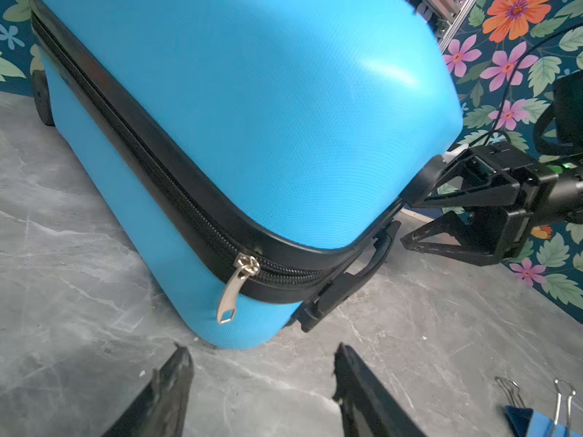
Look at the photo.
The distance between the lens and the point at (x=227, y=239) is twelve centimetres.
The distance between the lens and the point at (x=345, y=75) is eight centimetres.
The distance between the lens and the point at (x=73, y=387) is thirteen centimetres.
